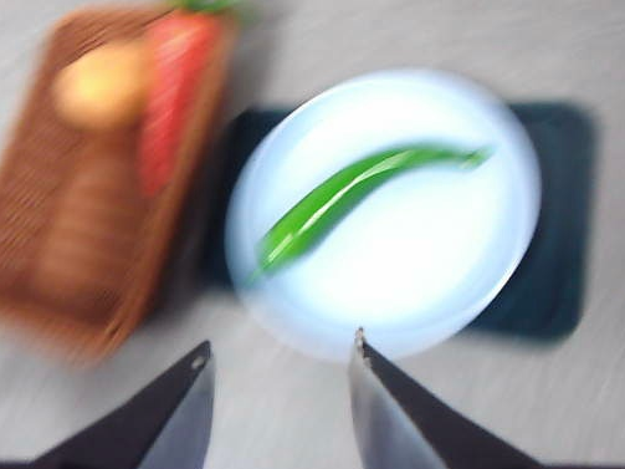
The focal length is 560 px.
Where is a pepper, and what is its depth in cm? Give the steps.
Position in the image: (300, 230)
Edges: (257, 246), (450, 145)
Span in pixels = √((450 - 257)² + (246 - 145)²) = 218 px
Real span ≈ 14.7 cm
Distance = focal length × real span / span in pixels = 560 × 14.7 / 218 = 37.8 cm
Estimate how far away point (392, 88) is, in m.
0.382
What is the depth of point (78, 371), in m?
0.457
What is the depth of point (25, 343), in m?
0.487
